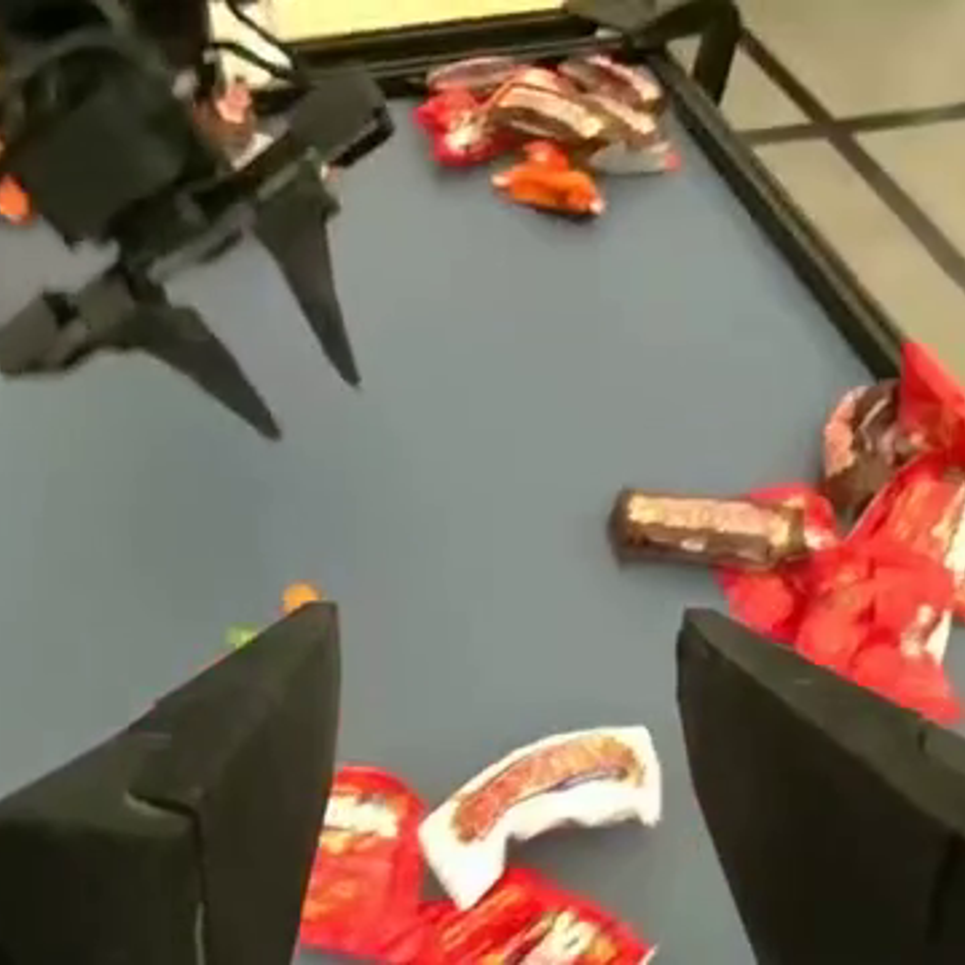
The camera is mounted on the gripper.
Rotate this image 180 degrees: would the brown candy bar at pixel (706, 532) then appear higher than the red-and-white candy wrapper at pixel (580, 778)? No.
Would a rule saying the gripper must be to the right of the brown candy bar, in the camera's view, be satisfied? No.
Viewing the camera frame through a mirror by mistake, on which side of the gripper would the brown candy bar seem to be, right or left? Left.
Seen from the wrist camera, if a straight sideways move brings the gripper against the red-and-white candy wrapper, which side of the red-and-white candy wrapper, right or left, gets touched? Left.
